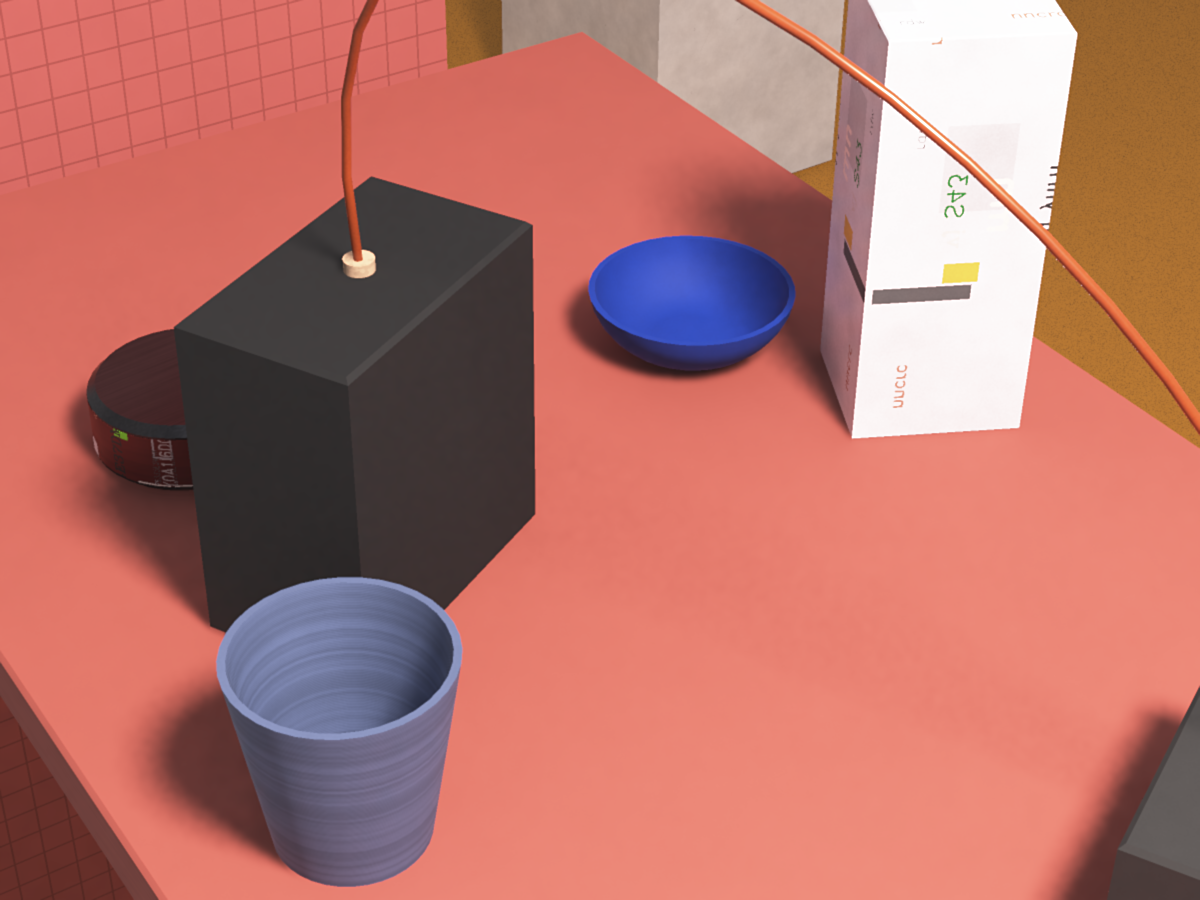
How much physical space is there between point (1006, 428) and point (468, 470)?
270mm

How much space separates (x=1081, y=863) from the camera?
0.801 m

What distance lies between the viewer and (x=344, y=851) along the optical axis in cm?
77.4

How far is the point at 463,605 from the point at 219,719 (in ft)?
0.372

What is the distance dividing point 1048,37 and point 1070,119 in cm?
233.4

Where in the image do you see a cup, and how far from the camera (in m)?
(344,685), 0.814 m

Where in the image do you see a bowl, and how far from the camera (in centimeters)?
(691,300), 109.3 centimeters

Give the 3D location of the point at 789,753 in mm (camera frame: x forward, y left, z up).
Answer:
(845, -72, -115)

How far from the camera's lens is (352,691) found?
0.816 metres

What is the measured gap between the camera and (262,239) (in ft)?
3.764

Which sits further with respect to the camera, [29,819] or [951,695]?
[29,819]

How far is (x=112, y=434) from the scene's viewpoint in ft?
3.160

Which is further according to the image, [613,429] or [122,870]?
[613,429]

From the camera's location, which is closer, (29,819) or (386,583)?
(386,583)

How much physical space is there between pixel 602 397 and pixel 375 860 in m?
0.315

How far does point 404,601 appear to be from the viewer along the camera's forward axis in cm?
79.2

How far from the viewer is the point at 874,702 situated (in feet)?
2.851

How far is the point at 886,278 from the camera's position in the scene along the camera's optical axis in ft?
3.152

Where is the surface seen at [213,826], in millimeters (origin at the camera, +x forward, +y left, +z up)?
(812, 140, -137)
